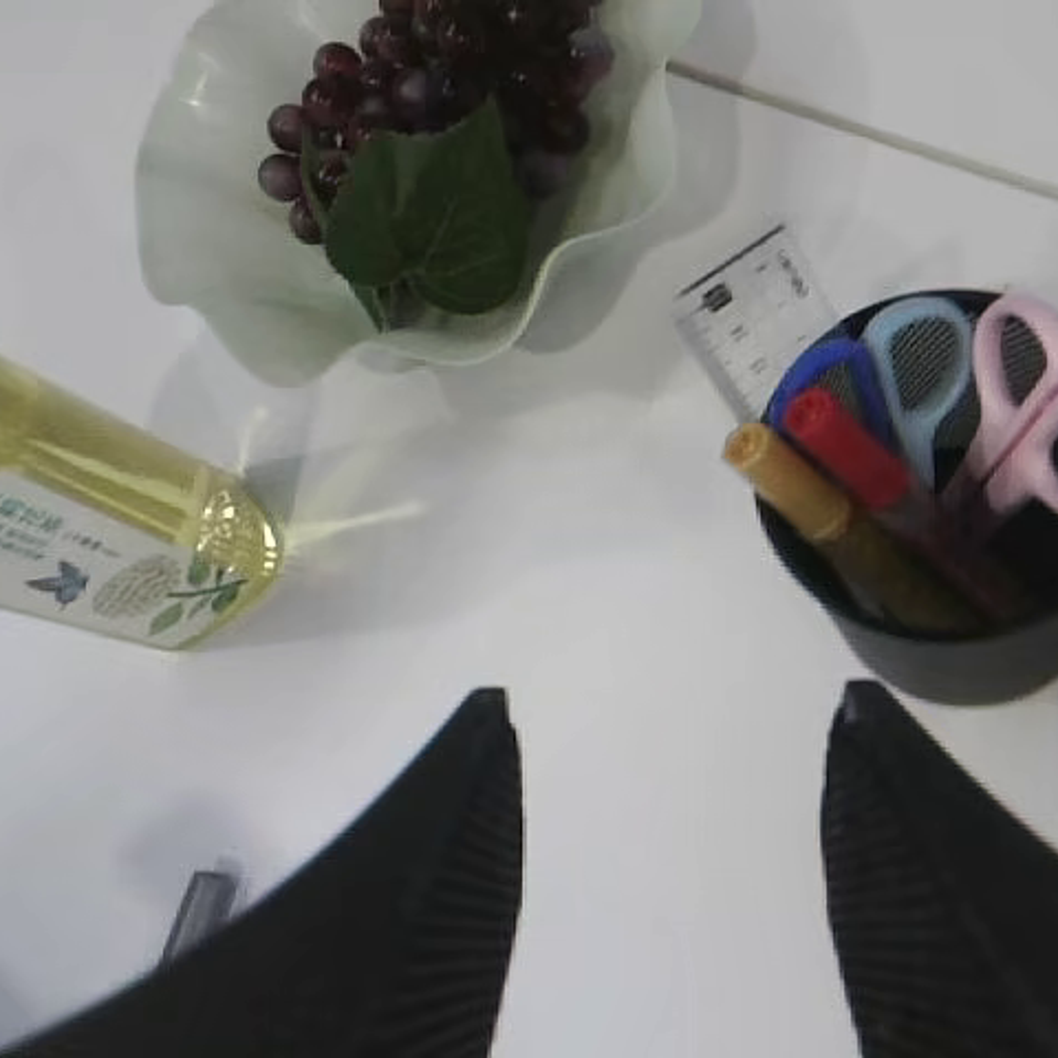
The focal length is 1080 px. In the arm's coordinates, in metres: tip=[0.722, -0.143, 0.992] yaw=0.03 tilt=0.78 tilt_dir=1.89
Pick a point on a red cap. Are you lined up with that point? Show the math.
Red cap: pixel (821, 424)
Going straight down, the gripper lands at: (851, 787)
Gap right in the image ≈ 0.010 m, ignoring height (the point only appears left of the landing spot because of the viewpoint)
Gap up in the image ≈ 0.068 m
Image right, in the arm's axes = (cos(yaw), sin(yaw)) = (cos(0.03), sin(0.03)) = (1.000, 0.030)
Image up, in the arm's axes = (-sin(yaw), cos(yaw)) = (-0.030, 1.000)
Move = gap right × image right + gap up × image up = 0.010 × (1.000, 0.030) + 0.068 × (-0.030, 1.000) = (0.008, 0.068) m
Target = tip + move = (0.722, -0.143) + (0.008, 0.068) = (0.730, -0.075) m
Distance to move = √(0.008² + 0.068²) = 0.068 m
Lined up (within 0.02 m)? 0.068 ≥ 0.02, so no
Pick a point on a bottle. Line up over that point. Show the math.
Bottle: pixel (102, 530)
Going straight down, the gripper lands at: (851, 787)
Gap right in the image ≈ -0.209 m
Gap up in the image ≈ 0.076 m
Image right, in the arm's axes = (cos(yaw), sin(yaw)) = (cos(0.03), sin(0.03)) = (1.000, 0.030)
Image up, in the arm's axes = (-sin(yaw), cos(yaw)) = (-0.030, 1.000)
Move = gap right × image right + gap up × image up = -0.209 × (1.000, 0.030) + 0.076 × (-0.030, 1.000) = (-0.211, 0.070) m
Target = tip + move = (0.722, -0.143) + (-0.211, 0.070) = (0.511, -0.073) m
Distance to move = √((-0.211)² + 0.070²) = 0.222 m
Lined up before moving (within 0.02 m)? 0.222 ≥ 0.02, so no
